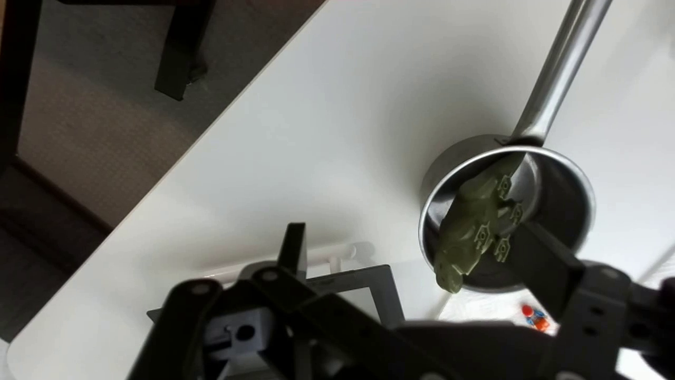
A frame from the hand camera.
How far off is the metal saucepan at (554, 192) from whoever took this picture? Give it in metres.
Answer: about 0.378m
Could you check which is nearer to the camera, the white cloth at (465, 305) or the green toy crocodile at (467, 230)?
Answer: the green toy crocodile
